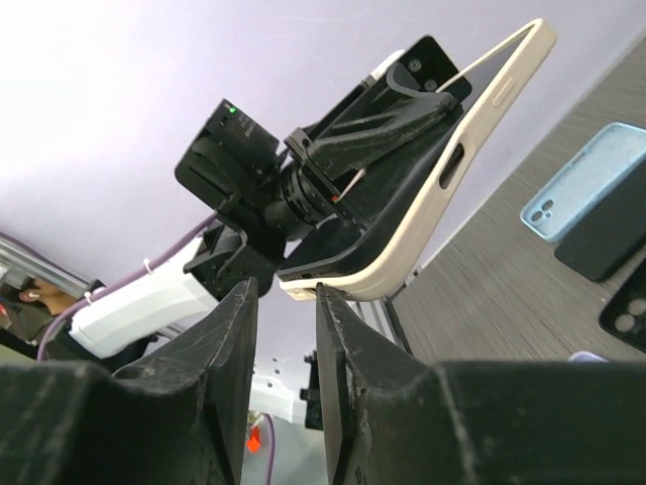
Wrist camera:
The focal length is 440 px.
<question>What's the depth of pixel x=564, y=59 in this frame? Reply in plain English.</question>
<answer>The camera is separated from pixel x=564, y=59 by 67.7 cm.</answer>
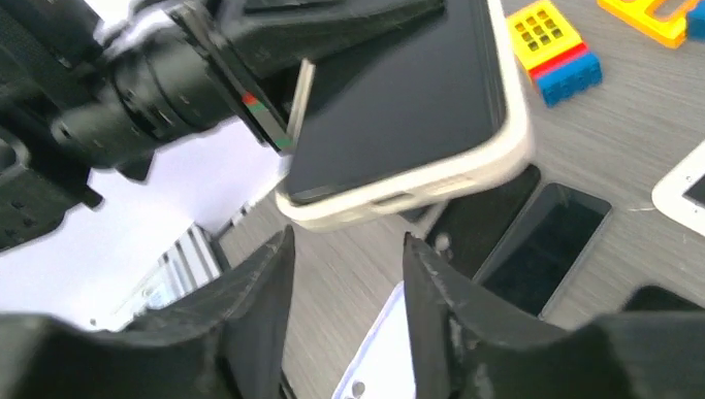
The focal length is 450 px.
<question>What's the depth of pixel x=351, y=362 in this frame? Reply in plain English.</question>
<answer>The camera is separated from pixel x=351, y=362 by 46.9 cm.</answer>
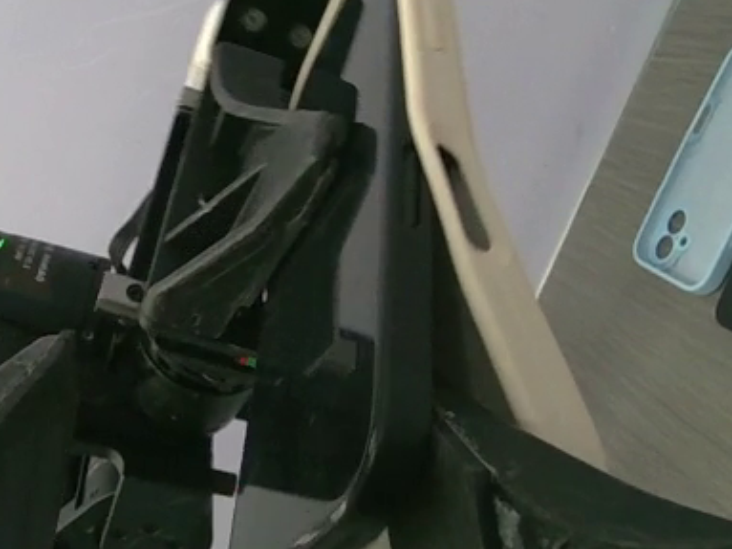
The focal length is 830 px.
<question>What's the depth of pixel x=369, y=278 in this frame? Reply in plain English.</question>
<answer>The camera is separated from pixel x=369, y=278 by 13.4 cm.</answer>
